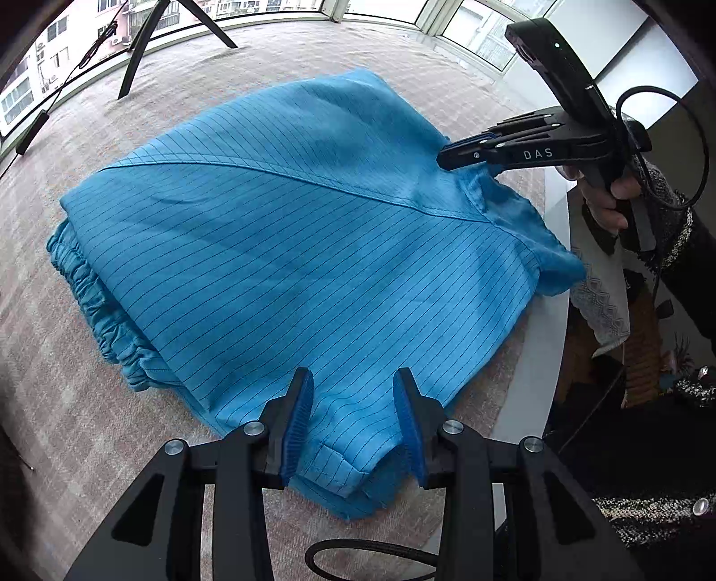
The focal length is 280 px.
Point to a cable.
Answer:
(40, 120)

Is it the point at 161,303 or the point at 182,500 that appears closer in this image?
the point at 182,500

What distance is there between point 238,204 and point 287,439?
126 mm

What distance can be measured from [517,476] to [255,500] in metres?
0.07

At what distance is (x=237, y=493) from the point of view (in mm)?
50

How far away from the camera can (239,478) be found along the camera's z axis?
54mm

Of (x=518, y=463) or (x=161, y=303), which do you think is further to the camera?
(x=161, y=303)

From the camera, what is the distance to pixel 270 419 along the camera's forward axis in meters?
0.08

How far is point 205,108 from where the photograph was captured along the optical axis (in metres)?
0.26

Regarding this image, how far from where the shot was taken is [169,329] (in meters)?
0.11

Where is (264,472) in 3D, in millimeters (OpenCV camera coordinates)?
(-24, 46, 61)

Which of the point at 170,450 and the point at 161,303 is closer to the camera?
the point at 170,450

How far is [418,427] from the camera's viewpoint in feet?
0.27

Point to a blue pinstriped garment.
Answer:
[286,232]

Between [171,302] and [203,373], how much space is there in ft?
0.13

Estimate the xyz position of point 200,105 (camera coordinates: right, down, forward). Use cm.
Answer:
(-21.3, -27.3, 26.2)

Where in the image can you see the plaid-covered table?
(57,402)

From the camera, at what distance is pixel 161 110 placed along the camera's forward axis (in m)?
0.24

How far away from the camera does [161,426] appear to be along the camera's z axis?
0.492ft

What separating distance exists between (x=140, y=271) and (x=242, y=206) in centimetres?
6.7
